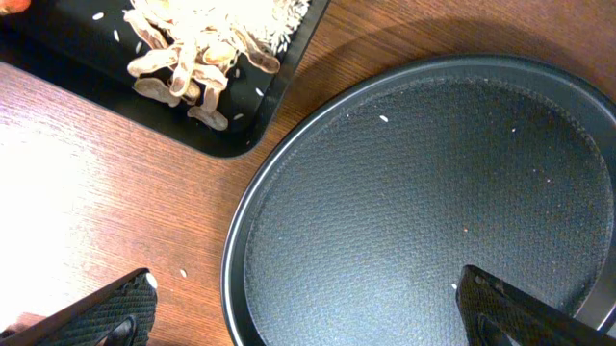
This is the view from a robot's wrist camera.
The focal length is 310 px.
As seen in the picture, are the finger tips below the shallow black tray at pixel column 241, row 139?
yes
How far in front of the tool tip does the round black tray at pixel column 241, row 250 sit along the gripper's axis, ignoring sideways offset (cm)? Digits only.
11.7
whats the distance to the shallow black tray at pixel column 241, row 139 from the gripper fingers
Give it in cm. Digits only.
13.7
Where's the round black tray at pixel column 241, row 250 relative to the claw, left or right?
left
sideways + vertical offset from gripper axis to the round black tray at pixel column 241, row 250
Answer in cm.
left 5.0, down 8.4
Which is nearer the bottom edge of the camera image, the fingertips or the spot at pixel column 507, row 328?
the spot at pixel column 507, row 328
